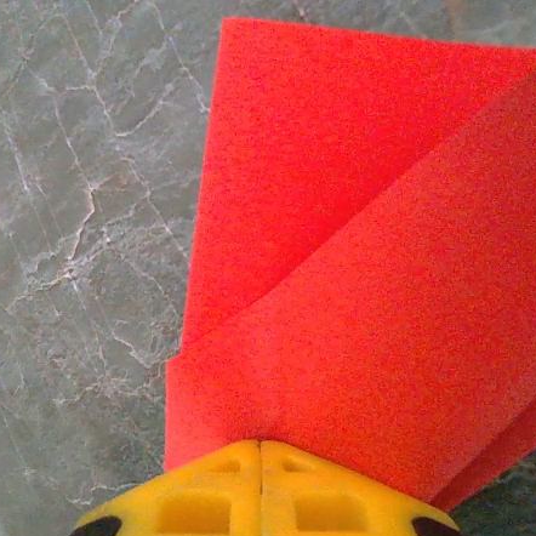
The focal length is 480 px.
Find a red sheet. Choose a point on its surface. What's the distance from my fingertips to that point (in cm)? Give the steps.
Where the fingertips would meet: at (267, 465), depth ≈ 9.3 cm
Red sheet: at (383, 345), depth ≈ 6.9 cm
Forward = object depth − fingertip depth = 6.9 − 9.3 = -2.4 cm
Right of the fingertips ≈ 1.7 cm
Down from the fingertips ≈ -2.7 cm
Distance = √(forward² + right² + down²) = √((-2.4)² + 1.7² + (-2.7)²) = 4.0 cm
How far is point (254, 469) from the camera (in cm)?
7.7
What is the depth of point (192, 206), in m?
0.091
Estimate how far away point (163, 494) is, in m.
0.069
